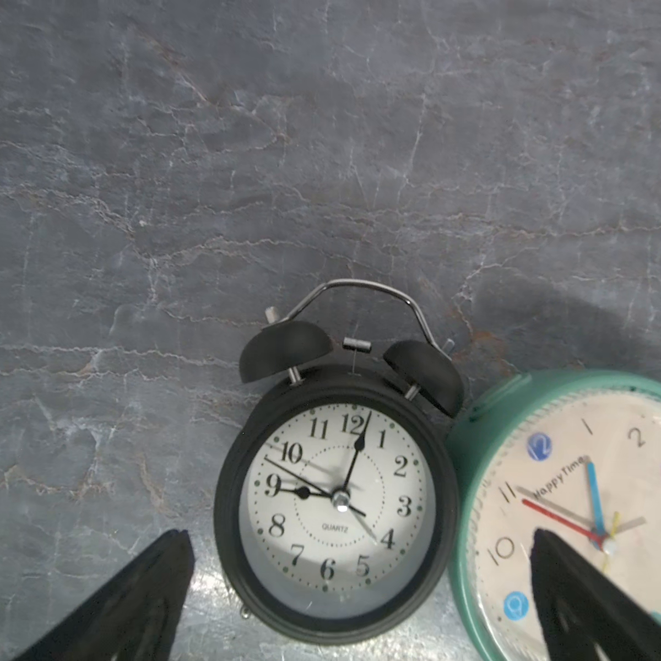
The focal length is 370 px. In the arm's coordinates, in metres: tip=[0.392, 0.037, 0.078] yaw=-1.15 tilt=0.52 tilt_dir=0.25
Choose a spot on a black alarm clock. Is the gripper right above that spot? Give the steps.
Black alarm clock: at (340, 498)
Going straight down, the gripper lands at: (351, 491)
Offset right in the picture ≈ -0.004 m
Offset up in the picture ≈ -0.002 m
Picture right, in the arm's axes = (cos(yaw), sin(yaw)) = (cos(-1.15), sin(-1.15)) = (0.408, -0.913)
Picture up, in the arm's axes = (-sin(yaw), cos(yaw)) = (0.913, 0.408)
Move = offset right × picture right + offset up × picture up = -0.004 × (0.408, -0.913) + (-0.002) × (0.913, 0.408) = (-0.003, 0.003) m
New position = tip + move = (0.392, 0.037) + (-0.003, 0.003) = (0.389, 0.040) m
Length of the move = √((-0.003)² + 0.003²) = 0.004 m
Lined up (within 0.02 m)? 0.004 < 0.02, so yes
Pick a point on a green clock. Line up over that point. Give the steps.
Green clock: at (635, 486)
Going straight down, the gripper lands at: (351, 491)
Offset right in the picture ≈ 0.114 m
Offset up in the picture ≈ -0.004 m
Picture right, in the arm's axes = (cos(yaw), sin(yaw)) = (cos(-1.15), sin(-1.15)) = (0.408, -0.913)
Picture up, in the arm's axes = (-sin(yaw), cos(yaw)) = (0.913, 0.408)
Move = offset right × picture right + offset up × picture up = 0.114 × (0.408, -0.913) + (-0.004) × (0.913, 0.408) = (0.043, -0.106) m
New position = tip + move = (0.392, 0.037) + (0.043, -0.106) = (0.435, -0.069) m
Length of the move = √(0.043² + (-0.106)²) = 0.114 m
Lined up before the move (within 0.02 m)? 0.114 ≥ 0.02, so no
